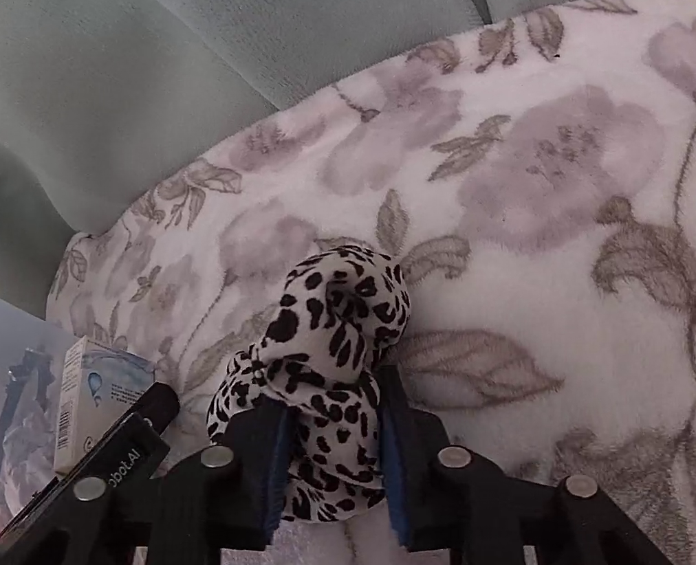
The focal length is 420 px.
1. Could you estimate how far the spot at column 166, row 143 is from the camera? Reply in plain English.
The z-distance from the camera to the spot at column 166, row 143 is 0.236 m.
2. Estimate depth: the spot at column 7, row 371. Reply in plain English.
Relative to the camera, the spot at column 7, row 371 sits at a depth of 0.172 m.
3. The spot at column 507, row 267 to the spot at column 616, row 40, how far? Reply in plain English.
As the crow flies, the spot at column 507, row 267 to the spot at column 616, row 40 is 0.108 m.
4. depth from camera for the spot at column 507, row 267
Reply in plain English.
Seen from the camera, the spot at column 507, row 267 lies at a depth of 0.123 m.
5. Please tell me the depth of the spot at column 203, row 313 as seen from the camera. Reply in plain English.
The range from the camera to the spot at column 203, row 313 is 0.204 m.
